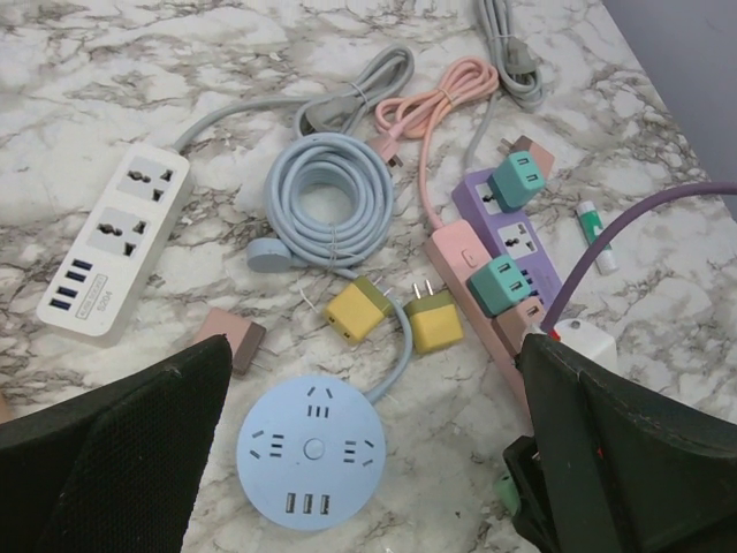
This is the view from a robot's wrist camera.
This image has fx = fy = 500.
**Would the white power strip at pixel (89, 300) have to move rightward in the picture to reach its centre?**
Yes.

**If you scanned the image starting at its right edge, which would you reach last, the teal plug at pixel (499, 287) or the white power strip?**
The white power strip.

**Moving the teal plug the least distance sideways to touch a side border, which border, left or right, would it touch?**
Right.

